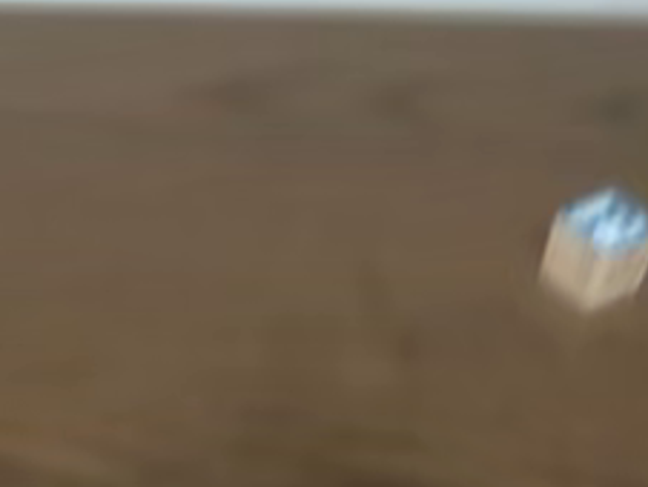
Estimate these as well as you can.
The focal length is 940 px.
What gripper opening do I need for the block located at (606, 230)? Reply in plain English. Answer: It's about 4.0 cm across.
